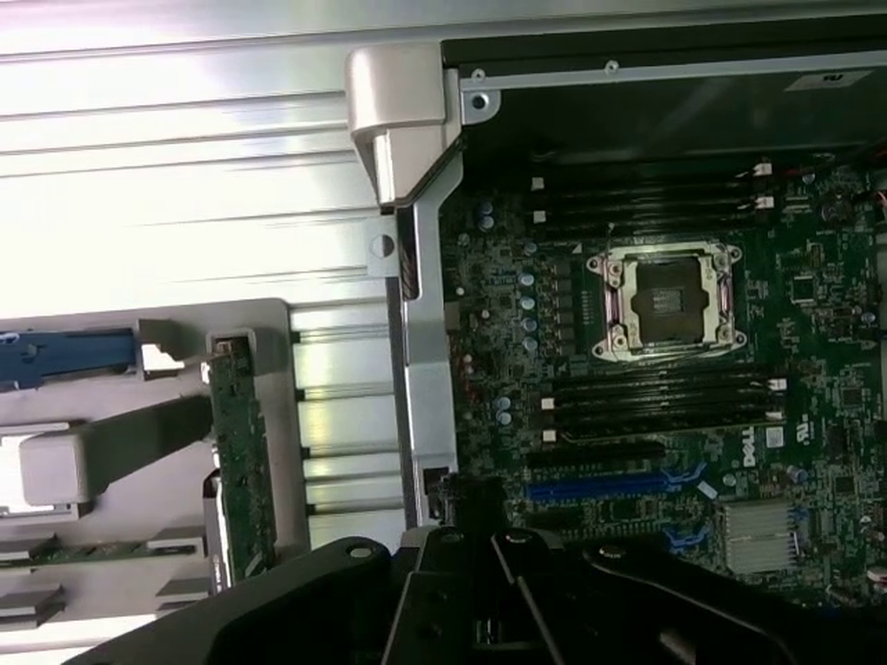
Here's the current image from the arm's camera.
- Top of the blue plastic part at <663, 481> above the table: 27 millimetres.
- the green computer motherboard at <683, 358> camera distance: 353 millimetres.
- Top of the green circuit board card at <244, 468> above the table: 80 millimetres.
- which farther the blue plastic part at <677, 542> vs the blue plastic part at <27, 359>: The blue plastic part at <677, 542>.
